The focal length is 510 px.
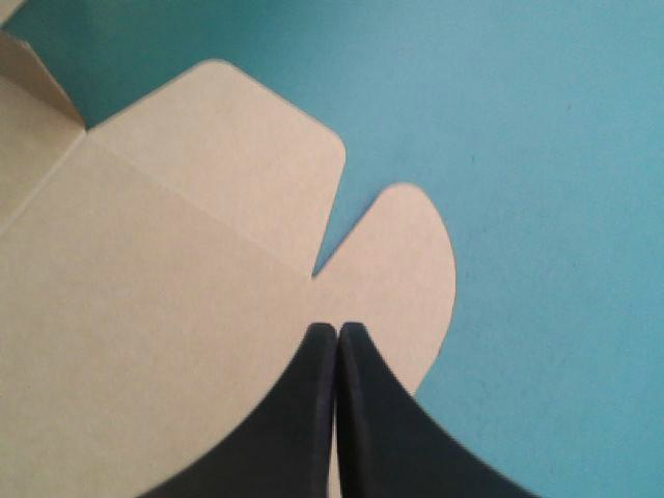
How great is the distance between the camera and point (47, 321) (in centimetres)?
32.5

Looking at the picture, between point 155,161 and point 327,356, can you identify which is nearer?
point 327,356

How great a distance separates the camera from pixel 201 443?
323 millimetres

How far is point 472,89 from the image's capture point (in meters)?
0.380

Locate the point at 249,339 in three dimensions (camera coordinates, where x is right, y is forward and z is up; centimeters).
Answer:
(-5.3, 33.6, -7.5)

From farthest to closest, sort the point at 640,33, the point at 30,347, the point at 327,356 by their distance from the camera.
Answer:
1. the point at 640,33
2. the point at 30,347
3. the point at 327,356

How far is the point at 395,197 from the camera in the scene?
14.21 inches

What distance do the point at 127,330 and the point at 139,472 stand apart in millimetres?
86

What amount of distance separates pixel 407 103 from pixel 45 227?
260 millimetres

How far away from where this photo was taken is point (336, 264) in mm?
349

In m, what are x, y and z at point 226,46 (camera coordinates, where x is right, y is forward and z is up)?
(-0.074, 0.367, 0.128)

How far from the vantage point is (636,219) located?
376 mm

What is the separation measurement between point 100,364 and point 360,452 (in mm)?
299

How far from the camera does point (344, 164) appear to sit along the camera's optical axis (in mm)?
361

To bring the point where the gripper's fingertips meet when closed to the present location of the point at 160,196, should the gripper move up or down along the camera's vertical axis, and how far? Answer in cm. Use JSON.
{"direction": "up", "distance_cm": 5.1}

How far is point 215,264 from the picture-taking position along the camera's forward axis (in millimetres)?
341

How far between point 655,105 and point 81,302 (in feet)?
1.422

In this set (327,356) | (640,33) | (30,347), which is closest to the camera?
(327,356)

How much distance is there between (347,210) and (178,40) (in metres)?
0.169

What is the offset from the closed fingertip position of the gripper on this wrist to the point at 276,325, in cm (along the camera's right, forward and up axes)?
(-3.7, 21.7, -3.4)

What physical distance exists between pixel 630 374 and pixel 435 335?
0.457 ft

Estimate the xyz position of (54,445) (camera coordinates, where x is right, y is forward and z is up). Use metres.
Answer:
(-0.168, 0.314, -0.134)

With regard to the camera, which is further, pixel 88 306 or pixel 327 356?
pixel 88 306

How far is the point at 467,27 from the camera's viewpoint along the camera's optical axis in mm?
388

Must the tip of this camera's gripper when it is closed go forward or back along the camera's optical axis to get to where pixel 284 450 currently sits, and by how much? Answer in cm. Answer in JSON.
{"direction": "back", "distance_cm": 5.2}

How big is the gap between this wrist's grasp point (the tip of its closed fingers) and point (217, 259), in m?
0.233

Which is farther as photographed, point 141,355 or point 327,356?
point 141,355
